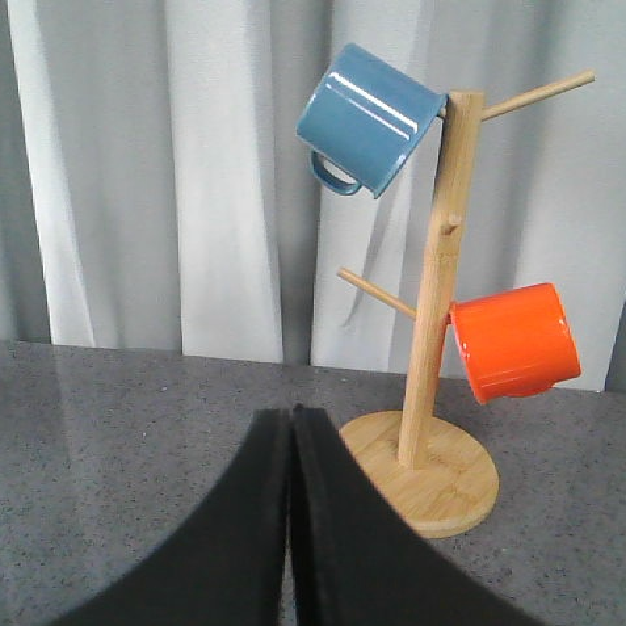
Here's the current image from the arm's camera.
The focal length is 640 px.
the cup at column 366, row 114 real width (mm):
66
